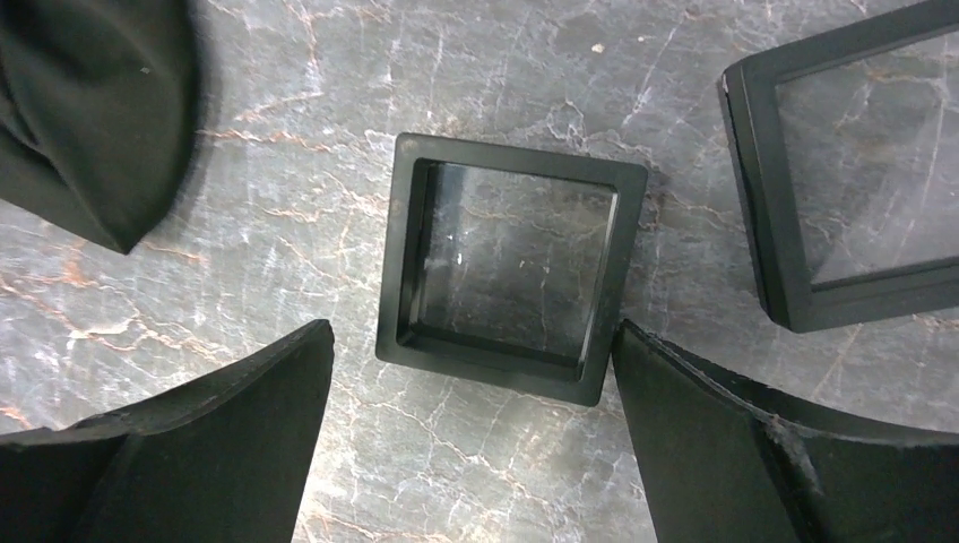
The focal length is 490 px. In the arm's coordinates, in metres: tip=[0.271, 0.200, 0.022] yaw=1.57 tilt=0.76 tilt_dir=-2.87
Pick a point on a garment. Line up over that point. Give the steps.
Garment: at (101, 108)
Spot straight below the gripper: (483, 316)
Error right in the image ≈ -0.126 m
Error up in the image ≈ 0.069 m
Image right, in the arm's axes = (cos(yaw), sin(yaw)) = (cos(1.57), sin(1.57)) = (0.001, 1.000)
Image up, in the arm's axes = (-sin(yaw), cos(yaw)) = (-1.000, 0.001)
Move = error right × image right + error up × image up = -0.126 × (0.001, 1.000) + 0.069 × (-1.000, 0.001) = (-0.069, -0.126) m
Target = tip + move = (0.271, 0.200) + (-0.069, -0.126) = (0.202, 0.074) m
Length of the move = √((-0.069)² + (-0.126)²) = 0.144 m
Already lined up (within 0.02 m)? 0.144 ≥ 0.02, so no
